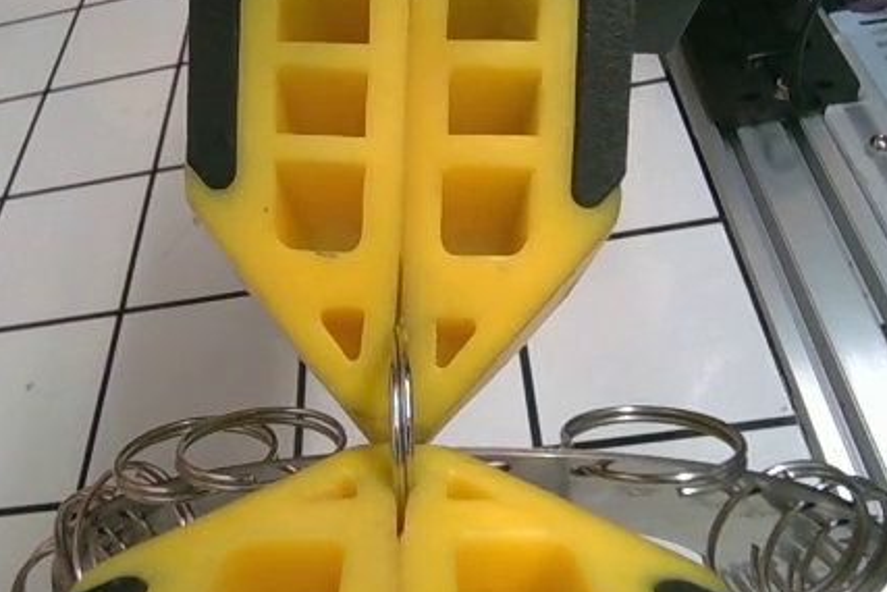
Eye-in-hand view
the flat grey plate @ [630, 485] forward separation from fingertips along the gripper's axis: 0.142 m
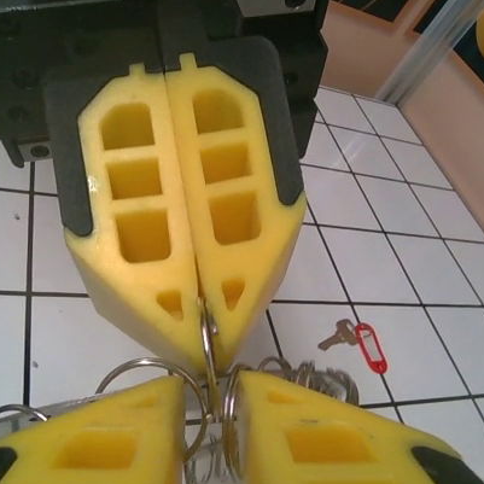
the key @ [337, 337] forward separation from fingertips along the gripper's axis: 0.274 m
